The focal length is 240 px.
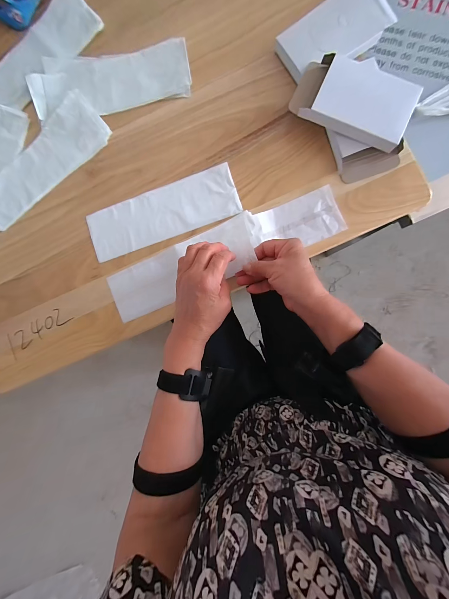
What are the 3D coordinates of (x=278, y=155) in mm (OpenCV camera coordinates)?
(85, -225, 372)

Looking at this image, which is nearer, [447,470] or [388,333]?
[447,470]

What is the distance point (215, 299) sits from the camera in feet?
0.93

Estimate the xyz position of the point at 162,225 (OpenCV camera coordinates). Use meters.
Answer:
(-0.102, -0.120, 0.387)

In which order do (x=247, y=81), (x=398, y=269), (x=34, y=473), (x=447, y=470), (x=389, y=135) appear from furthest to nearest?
(x=34, y=473)
(x=398, y=269)
(x=247, y=81)
(x=389, y=135)
(x=447, y=470)

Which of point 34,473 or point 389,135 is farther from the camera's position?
point 34,473

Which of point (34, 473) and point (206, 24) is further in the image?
point (34, 473)

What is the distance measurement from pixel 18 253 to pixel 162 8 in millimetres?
484

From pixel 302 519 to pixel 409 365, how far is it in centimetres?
17.3

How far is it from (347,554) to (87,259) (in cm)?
45.6

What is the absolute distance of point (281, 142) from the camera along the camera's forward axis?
0.37 m

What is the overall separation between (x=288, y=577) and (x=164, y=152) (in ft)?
1.66

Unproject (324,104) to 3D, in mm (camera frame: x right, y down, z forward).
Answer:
(136, -265, 322)

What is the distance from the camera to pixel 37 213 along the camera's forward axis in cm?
41.1

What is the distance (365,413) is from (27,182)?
2.077ft

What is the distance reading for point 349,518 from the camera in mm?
154

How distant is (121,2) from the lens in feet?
1.30

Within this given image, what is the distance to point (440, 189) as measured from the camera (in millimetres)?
405

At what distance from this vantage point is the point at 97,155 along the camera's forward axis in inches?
15.72

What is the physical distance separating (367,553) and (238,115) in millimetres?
508

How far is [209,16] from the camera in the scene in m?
0.40

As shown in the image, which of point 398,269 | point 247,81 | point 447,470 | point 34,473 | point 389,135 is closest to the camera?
point 447,470

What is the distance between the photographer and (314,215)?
361 millimetres
